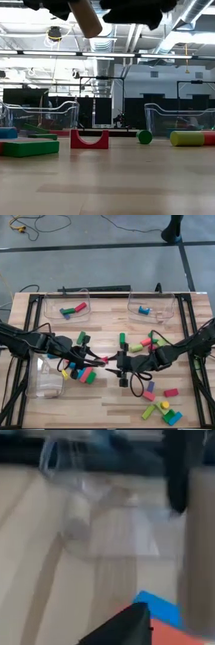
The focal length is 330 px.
Operator: What's the depth to the point at [52, 626]?
A: 65.6 centimeters B: 32.5 centimeters
Robot: B: 32.5 centimeters
Operator: Q: distance between the point at [125, 442] and the point at [126, 515]?
A: 12.8 centimeters B: 25.8 centimeters C: 51.7 centimeters D: 6.4 centimeters
Robot: A: 12.8 centimeters
Operator: Looking at this photo, what's the depth of the point at [19, 434]?
A: 122.2 centimeters B: 12.6 centimeters C: 57.3 centimeters D: 26.9 centimeters
Robot: C: 57.3 centimeters
Operator: Which has the larger depth value, the point at [125, 442] or the point at [26, 561]?
A: the point at [26, 561] B: the point at [125, 442]
Robot: B: the point at [125, 442]
